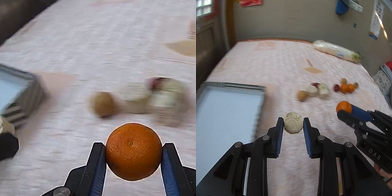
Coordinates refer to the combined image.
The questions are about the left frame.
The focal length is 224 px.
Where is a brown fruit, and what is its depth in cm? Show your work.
Position in the image: (104, 104)
Opposite edges: (96, 92), (109, 117)
Size in pixels = sqrt((109 - 96)^2 + (117 - 92)^2) = 28 px
Actual size: about 2.9 cm
Depth = focal length * actual size / size in pixels = 224 * 2.9 / 28 = 23.2 cm
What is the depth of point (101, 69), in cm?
30.4
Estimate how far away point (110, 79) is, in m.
0.285
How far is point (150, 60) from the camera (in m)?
0.299
